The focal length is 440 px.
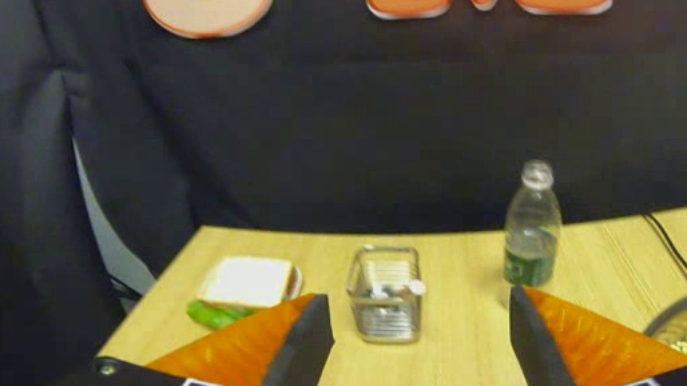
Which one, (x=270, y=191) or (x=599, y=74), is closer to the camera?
(x=599, y=74)

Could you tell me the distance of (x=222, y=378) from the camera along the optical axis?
10.4 centimetres

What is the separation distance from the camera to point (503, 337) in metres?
0.438

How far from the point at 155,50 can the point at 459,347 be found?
2.204ft

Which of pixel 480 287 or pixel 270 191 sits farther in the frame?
pixel 270 191

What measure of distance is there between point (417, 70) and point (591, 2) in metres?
0.276

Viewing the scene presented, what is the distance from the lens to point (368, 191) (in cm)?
70.8

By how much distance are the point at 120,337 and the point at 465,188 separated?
0.570 meters

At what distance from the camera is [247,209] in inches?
31.12

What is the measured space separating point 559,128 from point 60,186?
820 mm

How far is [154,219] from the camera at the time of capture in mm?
817

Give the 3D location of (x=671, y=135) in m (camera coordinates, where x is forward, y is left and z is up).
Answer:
(0.532, -0.519, 0.074)

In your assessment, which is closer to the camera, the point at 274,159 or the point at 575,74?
the point at 575,74

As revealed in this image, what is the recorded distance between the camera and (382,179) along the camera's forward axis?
0.687 m

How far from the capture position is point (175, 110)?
704 millimetres

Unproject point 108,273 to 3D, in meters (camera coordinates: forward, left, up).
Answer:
(0.795, 0.493, -0.219)

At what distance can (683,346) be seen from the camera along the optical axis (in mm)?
306

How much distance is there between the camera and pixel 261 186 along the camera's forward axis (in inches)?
29.50

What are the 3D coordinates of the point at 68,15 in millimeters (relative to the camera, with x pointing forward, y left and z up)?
(578, 502, 301)

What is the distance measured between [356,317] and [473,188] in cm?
32.5

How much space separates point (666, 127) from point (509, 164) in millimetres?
270
